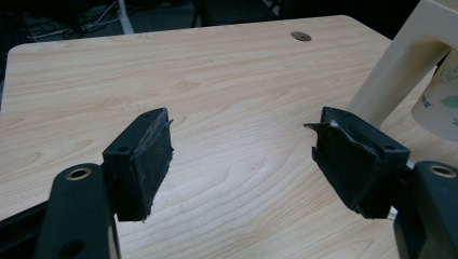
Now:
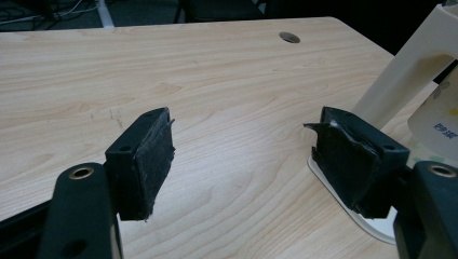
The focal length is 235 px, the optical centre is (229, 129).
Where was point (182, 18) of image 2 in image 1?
[198, 24]
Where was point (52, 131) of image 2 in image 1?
[90, 121]
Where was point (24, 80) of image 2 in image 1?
[66, 80]
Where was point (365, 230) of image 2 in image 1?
hidden
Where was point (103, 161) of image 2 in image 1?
hidden
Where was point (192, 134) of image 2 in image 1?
[210, 123]
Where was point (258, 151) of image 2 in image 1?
[270, 138]
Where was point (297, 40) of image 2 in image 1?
[309, 38]
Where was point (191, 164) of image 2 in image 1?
[209, 149]
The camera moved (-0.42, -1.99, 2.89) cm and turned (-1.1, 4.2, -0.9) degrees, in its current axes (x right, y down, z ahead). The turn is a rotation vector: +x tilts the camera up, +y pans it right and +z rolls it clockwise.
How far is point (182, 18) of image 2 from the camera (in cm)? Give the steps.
Same point in image 1: (198, 24)
Lens distortion: small
Corrected for the turn = (198, 24) rotated by (1.1, -4.2, 0.9) degrees = (182, 17)
Disparity in y = 17 - 18 = -1 px, too small to triangulate
Depth by eye ~ 144.0 cm
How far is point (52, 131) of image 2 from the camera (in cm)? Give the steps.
Same point in image 1: (90, 121)
Lens distortion: small
Corrected for the turn = (90, 121) rotated by (1.1, -4.2, 0.9) degrees = (66, 114)
Disparity in y = 114 - 131 = -17 px
Pixels from centre = 114 - 129 = -15 px
Depth = (focal length * move down - pixels from centre * move ahead) / disparity = (235 * (-1.99) - (-15) * 2.89) / (-17) = (-467.65 - (-43.35)) / (-17) = -424.3 / (-17) = 25.0 cm
